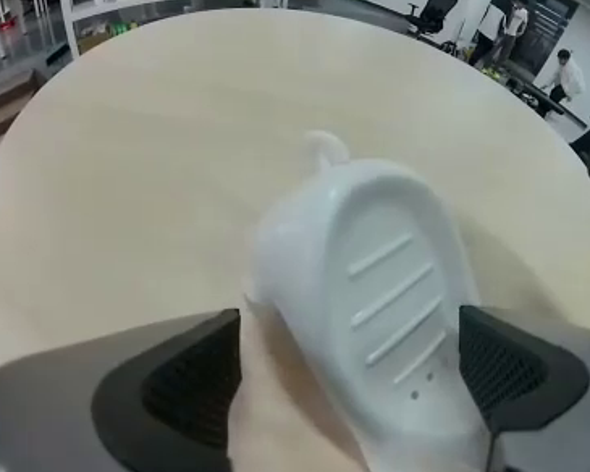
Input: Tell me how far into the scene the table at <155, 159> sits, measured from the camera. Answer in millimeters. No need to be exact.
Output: 198 mm.
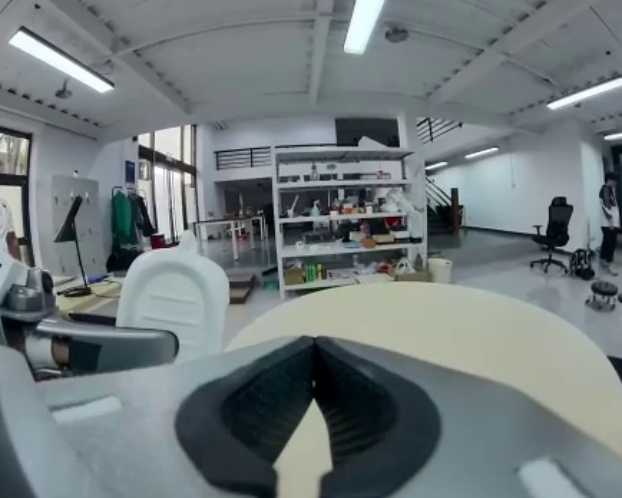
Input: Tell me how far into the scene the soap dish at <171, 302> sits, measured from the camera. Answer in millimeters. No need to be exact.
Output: 151 mm.
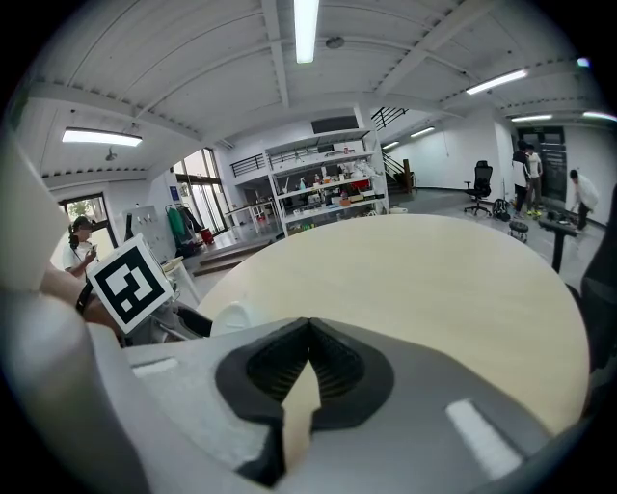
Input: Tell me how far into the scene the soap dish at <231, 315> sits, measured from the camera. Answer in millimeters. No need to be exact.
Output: 181 mm.
